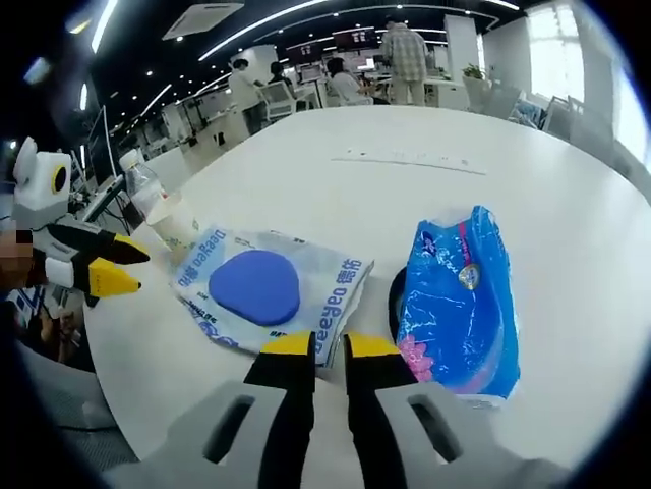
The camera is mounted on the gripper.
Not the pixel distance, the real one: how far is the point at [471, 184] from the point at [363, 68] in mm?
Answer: 3124 millimetres.
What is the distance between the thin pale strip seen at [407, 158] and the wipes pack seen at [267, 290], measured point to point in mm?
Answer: 324 millimetres.
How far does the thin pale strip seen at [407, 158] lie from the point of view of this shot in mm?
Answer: 353 millimetres.
